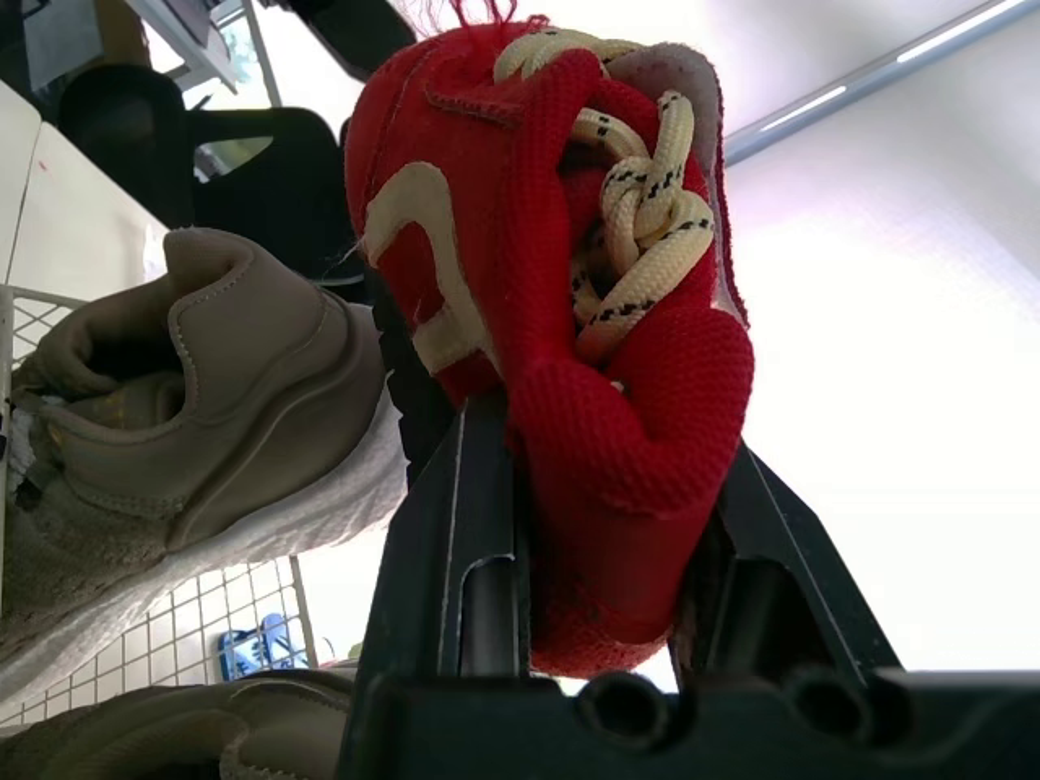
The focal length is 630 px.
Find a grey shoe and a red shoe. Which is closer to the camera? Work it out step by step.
Grey shoe: pixel (218, 385), depth ≈ 16.7 cm
Red shoe: pixel (496, 212), depth ≈ 7.4 cm
Depths: 7.4 < 16.7
Answer: red shoe
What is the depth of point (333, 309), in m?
0.197
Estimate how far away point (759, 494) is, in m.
0.067
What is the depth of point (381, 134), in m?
0.113
